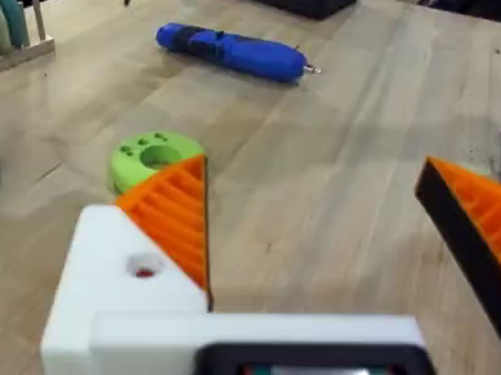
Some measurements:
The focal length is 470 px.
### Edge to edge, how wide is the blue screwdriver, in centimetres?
4.2

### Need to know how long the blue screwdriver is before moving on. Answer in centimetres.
22.4

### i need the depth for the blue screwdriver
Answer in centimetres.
57.9

